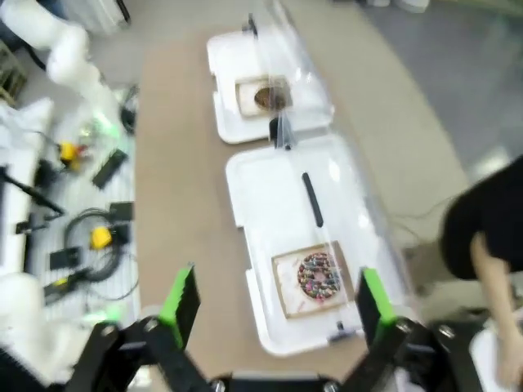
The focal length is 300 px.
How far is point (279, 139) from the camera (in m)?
0.68
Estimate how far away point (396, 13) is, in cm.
236.9
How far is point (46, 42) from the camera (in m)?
0.62
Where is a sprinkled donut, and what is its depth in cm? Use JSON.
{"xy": [319, 277], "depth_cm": 57.6}
